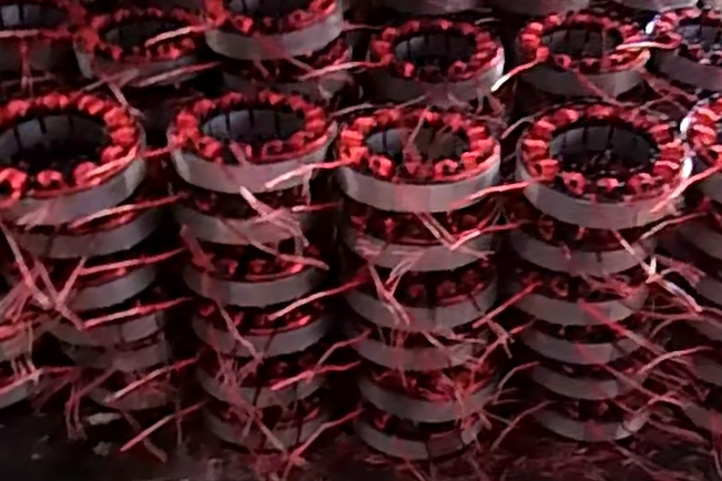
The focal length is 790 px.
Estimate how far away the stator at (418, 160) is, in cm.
42.5
